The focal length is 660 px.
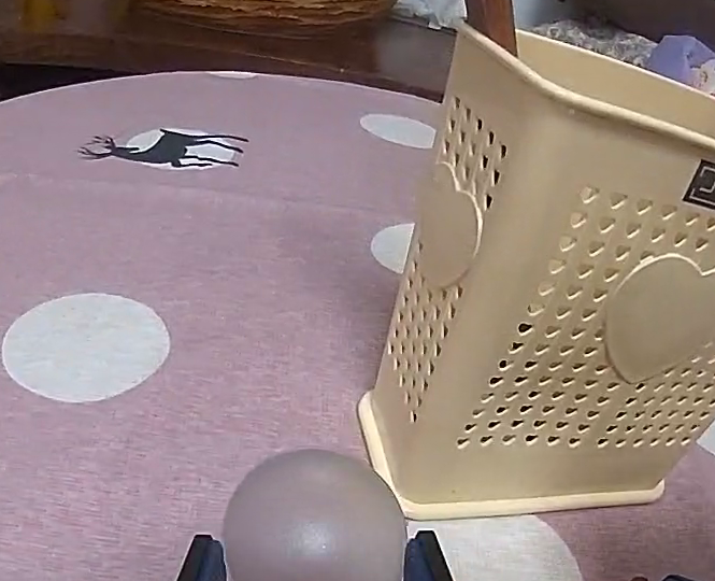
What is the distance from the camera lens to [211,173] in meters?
0.40

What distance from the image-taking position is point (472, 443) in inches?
8.03

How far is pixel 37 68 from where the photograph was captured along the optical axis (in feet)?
2.17

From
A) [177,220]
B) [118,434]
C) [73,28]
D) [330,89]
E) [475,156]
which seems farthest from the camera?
[73,28]

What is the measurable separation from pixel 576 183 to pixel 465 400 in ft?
0.25

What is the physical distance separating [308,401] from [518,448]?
86 mm

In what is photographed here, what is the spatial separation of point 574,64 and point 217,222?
0.22m

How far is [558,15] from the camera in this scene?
1.03 meters

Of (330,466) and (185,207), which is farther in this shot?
(185,207)

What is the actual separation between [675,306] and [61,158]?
0.35m

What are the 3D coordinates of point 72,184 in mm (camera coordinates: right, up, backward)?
(-163, 65, -356)

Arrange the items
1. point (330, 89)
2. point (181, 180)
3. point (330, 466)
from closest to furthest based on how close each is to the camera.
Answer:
point (330, 466)
point (181, 180)
point (330, 89)

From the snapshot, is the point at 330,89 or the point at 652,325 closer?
the point at 652,325

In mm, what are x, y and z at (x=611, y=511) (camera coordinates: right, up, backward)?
(104, -86, -243)

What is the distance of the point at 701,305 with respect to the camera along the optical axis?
17.9 centimetres

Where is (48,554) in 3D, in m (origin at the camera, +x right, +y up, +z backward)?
(-0.095, -0.079, -0.175)

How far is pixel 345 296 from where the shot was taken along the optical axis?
1.053 ft

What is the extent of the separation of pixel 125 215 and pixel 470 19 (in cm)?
23.1

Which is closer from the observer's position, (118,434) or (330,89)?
(118,434)

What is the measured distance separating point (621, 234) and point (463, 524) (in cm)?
12.1

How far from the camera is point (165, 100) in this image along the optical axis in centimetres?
48.7

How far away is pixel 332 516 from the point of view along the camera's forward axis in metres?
0.12

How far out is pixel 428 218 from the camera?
20.1cm
